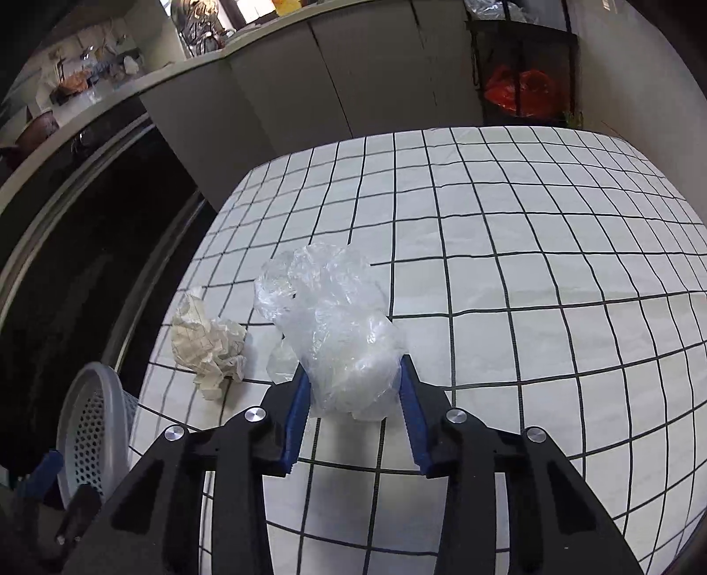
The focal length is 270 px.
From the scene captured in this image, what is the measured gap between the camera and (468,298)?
0.165m

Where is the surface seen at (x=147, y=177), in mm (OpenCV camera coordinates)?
(-502, -277, 486)

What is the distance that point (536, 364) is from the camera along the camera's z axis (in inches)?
4.91

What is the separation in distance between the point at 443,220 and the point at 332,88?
933 mm

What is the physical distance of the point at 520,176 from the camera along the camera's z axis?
0.222 m

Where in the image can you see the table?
[552,309]

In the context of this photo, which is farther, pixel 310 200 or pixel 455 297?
pixel 310 200

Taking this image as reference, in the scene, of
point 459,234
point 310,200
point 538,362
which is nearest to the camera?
point 538,362

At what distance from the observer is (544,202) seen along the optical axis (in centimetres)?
19.4

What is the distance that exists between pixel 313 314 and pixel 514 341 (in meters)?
0.115

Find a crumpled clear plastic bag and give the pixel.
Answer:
(336, 322)

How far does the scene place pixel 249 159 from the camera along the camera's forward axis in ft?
2.957

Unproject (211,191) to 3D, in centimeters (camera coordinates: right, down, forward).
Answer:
(-43.2, -30.0, 71.5)

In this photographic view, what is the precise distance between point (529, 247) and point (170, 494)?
234 mm

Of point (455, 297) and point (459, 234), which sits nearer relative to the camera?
point (455, 297)

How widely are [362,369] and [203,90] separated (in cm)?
100.0

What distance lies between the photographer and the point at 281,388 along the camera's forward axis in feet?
0.304

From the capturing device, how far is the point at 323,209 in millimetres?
274

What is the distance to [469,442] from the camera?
0.061 meters
